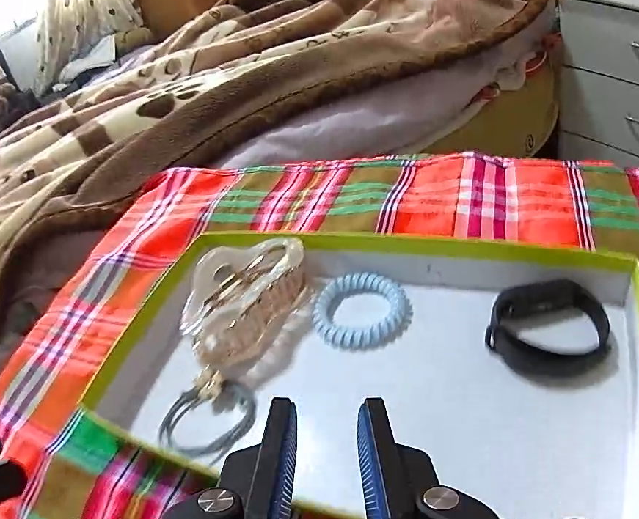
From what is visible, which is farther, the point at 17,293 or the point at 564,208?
the point at 17,293

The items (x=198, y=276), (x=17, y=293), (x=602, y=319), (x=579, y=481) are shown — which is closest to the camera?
(x=579, y=481)

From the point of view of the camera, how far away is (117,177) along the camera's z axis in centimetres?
53.6

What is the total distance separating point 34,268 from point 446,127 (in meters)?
0.615

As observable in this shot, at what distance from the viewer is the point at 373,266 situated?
0.890 ft

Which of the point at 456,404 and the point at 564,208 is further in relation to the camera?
the point at 564,208

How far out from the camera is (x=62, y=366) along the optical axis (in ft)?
0.962

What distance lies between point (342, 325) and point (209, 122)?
0.407 meters

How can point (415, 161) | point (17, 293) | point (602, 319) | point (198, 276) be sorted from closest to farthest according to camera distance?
point (602, 319) < point (198, 276) < point (415, 161) < point (17, 293)

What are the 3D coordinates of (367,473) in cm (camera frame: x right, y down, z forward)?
(1.1, 4.7, 9.2)

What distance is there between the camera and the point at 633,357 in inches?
7.19

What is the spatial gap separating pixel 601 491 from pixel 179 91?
2.939 ft

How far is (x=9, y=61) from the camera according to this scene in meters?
1.821

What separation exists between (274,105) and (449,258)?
39.9cm

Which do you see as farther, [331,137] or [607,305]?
[331,137]

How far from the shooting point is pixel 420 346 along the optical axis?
231mm

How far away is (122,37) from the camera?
205.5 centimetres

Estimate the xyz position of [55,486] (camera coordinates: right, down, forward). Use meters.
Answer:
(-0.161, 0.133, 0.213)

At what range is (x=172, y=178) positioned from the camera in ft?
1.463

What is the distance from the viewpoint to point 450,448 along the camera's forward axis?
18.5 cm

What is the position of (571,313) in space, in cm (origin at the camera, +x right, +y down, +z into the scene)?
(13.9, 2.7, 22.0)

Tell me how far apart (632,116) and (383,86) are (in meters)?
0.489

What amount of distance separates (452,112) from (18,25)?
97.06 inches
